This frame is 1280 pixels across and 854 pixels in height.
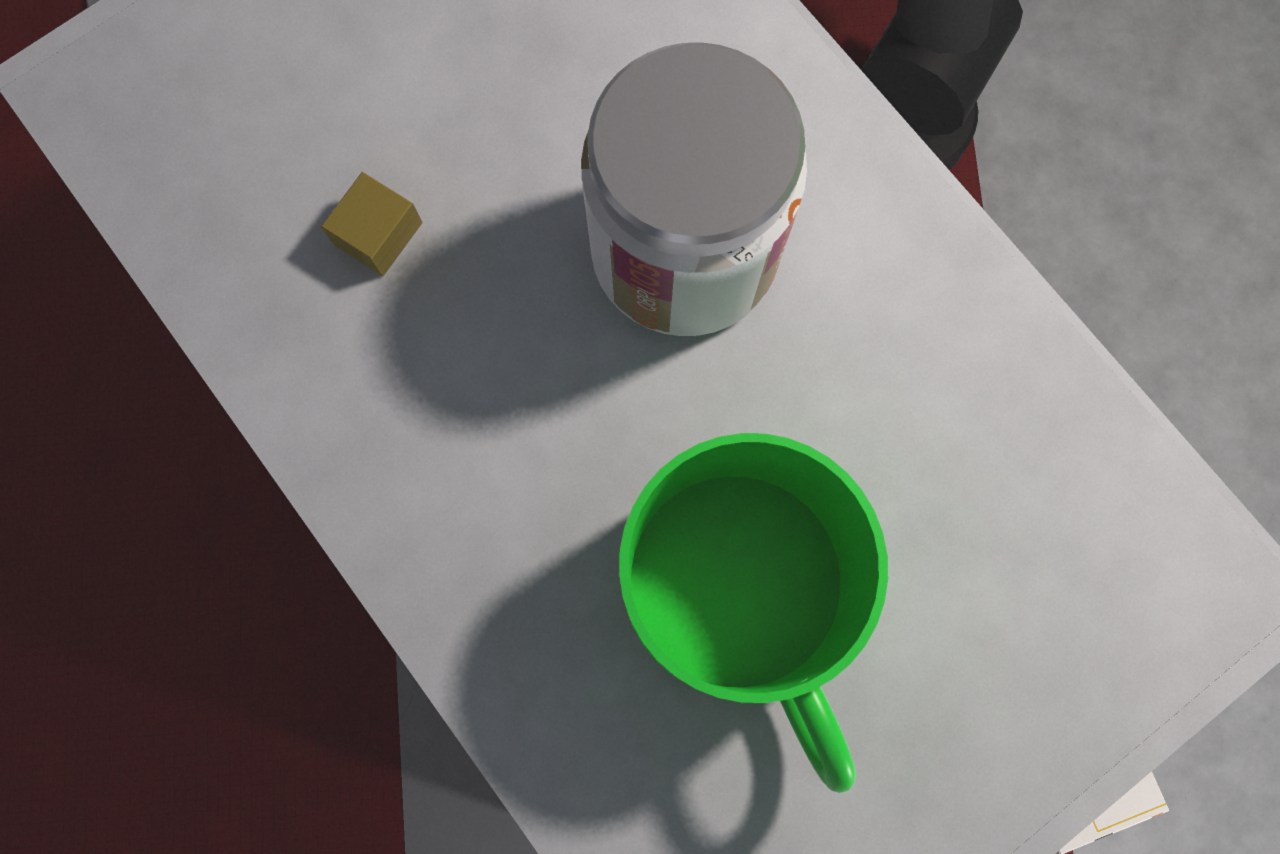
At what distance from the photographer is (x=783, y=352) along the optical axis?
0.45 meters

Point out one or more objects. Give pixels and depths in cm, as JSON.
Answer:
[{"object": "block", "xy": [372, 223], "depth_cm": 44.0}]

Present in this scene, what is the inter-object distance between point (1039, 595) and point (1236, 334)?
136.3cm

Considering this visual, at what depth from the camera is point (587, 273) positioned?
45.8 centimetres

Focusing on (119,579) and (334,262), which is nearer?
(334,262)

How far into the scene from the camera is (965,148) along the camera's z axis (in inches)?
37.65

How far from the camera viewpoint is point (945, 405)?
446 mm

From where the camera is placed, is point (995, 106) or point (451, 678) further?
point (995, 106)

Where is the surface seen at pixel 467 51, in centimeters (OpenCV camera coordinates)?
(-7.3, -16.0, 47.8)

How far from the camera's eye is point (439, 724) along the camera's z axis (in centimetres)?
89.2

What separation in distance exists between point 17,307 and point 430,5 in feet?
2.16

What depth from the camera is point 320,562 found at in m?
0.92

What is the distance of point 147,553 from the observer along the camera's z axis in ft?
3.02

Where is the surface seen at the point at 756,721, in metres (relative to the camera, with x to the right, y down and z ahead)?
(0.044, 0.111, 0.422)

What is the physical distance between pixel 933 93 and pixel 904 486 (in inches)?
19.57

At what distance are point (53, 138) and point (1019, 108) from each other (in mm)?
1480

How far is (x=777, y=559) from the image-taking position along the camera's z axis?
1.411ft

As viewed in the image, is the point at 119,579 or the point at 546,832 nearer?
the point at 546,832
